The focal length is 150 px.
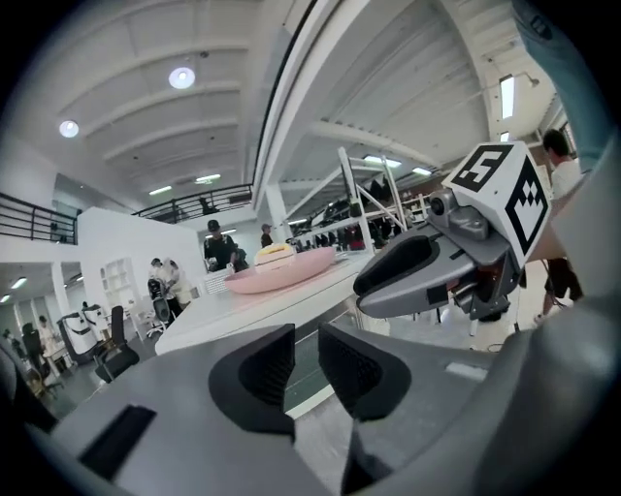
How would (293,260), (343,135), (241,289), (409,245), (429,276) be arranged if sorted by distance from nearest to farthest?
(429,276)
(409,245)
(241,289)
(293,260)
(343,135)

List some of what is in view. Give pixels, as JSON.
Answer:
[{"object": "oven", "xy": [262, 314]}]

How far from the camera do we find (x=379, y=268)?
148mm

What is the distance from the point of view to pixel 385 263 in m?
0.148

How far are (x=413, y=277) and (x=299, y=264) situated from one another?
0.544 feet

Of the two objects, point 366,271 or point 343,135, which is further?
point 343,135

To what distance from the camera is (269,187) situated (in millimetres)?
2852

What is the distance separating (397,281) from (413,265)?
0.206 ft

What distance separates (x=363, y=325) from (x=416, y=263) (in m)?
0.219

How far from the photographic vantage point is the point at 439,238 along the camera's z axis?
11.1cm

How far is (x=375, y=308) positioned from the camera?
0.357ft

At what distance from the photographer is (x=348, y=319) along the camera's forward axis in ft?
0.999

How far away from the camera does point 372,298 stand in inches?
4.33

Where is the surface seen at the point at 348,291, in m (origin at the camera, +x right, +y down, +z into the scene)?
(0.071, 0.077, 0.258)

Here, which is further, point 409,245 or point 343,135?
point 343,135

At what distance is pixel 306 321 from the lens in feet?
0.672

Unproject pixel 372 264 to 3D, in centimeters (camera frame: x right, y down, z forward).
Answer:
(6.9, 1.8, 15.4)

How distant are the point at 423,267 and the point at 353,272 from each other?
0.183m
